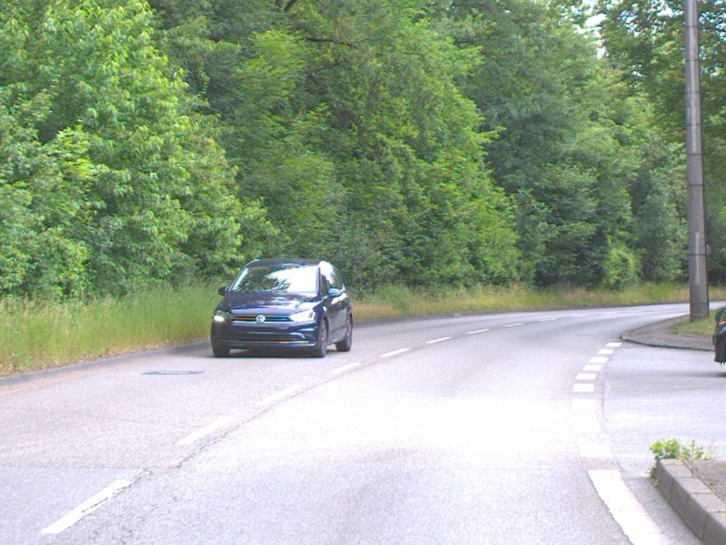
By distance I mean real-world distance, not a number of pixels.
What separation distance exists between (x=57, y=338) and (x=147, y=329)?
5.26m

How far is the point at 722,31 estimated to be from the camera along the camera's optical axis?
175 ft

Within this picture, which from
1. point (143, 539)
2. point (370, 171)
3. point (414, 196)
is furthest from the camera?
point (414, 196)

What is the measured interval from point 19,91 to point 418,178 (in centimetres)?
3280

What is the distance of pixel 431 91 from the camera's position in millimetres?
64135

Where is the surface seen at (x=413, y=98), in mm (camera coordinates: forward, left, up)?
(67580, -1429, 4864)

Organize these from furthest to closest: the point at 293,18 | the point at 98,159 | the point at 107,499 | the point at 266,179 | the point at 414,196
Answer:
1. the point at 414,196
2. the point at 293,18
3. the point at 266,179
4. the point at 98,159
5. the point at 107,499

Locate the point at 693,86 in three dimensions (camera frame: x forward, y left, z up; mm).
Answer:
(53995, -7439, 4161)

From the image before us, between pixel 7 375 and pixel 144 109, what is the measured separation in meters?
10.4

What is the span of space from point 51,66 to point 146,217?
277 centimetres

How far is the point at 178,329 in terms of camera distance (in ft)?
124

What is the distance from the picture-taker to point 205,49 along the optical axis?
4774 centimetres

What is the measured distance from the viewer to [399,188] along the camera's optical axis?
63903 millimetres

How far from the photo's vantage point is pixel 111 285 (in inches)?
1462

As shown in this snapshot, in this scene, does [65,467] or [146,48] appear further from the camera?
[146,48]

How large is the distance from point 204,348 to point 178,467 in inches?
841

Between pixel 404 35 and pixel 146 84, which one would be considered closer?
pixel 146 84

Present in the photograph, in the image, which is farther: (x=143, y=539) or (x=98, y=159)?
(x=98, y=159)

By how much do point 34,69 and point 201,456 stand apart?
63.1 feet

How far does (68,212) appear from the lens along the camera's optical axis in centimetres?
3405

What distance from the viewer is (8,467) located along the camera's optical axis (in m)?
18.0

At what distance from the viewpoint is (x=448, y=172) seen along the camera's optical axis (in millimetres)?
70845

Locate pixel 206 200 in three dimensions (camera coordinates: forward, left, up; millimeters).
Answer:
(44533, 2917, 1330)
